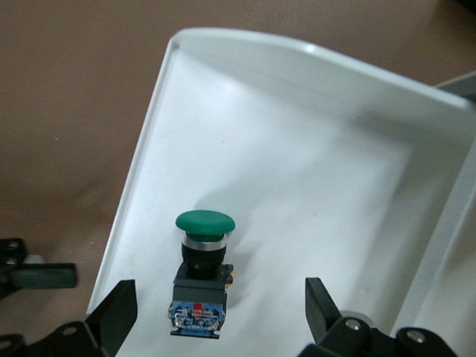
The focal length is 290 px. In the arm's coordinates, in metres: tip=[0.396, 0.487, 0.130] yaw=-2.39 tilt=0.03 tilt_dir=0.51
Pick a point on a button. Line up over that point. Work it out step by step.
Button: pixel (204, 256)
Spot straight below the gripper: (224, 264)
Gap right in the image ≈ -0.012 m
Gap up in the image ≈ 0.008 m
Image right, in the arm's axes = (cos(yaw), sin(yaw)) = (cos(-2.39), sin(-2.39)) = (-0.731, -0.683)
Image up, in the arm's axes = (-sin(yaw), cos(yaw)) = (0.683, -0.731)
Move = gap right × image right + gap up × image up = -0.012 × (-0.731, -0.683) + 0.008 × (0.683, -0.731) = (0.014, 0.002) m
Target = tip + move = (0.396, 0.487) + (0.014, 0.002) = (0.410, 0.489) m
Distance to move = √(0.014² + 0.002²) = 0.014 m
Lined up before the move (within 0.02 m)? 0.014 < 0.02, so yes
